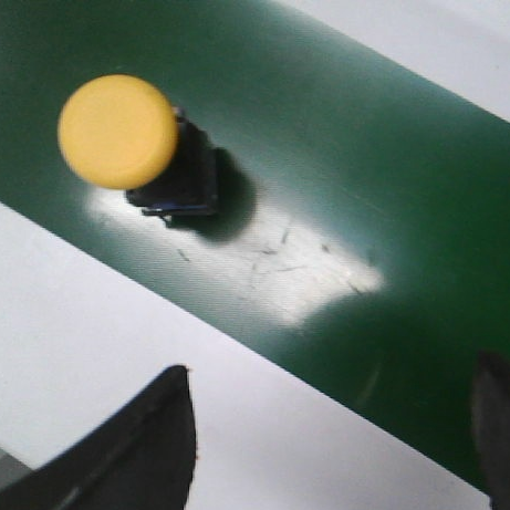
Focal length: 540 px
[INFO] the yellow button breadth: 3.6 centimetres
